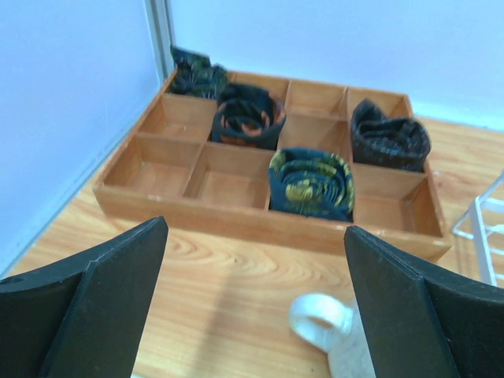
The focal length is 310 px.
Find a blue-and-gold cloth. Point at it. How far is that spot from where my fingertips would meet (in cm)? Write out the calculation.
Where the fingertips would meet: pixel (255, 230), depth ≈ 14.9 cm
Blue-and-gold cloth: pixel (298, 168), depth ≈ 33.5 cm
Forward = object depth - fingertip depth = 33.5 - 14.9 = 18.6 cm
Right of the fingertips ≈ 4.5 cm
Down from the fingertips ≈ -4.3 cm
Total distance = √(forward² + right² + down²) = √(18.6² + 4.5² + (-4.3)²) = 19.6 cm
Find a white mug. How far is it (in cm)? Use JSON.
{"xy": [342, 340], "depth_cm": 20.7}
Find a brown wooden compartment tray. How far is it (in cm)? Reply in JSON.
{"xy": [167, 171], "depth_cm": 38.1}
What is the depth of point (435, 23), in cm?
42.6
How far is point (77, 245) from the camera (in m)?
0.31
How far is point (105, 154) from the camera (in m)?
0.45
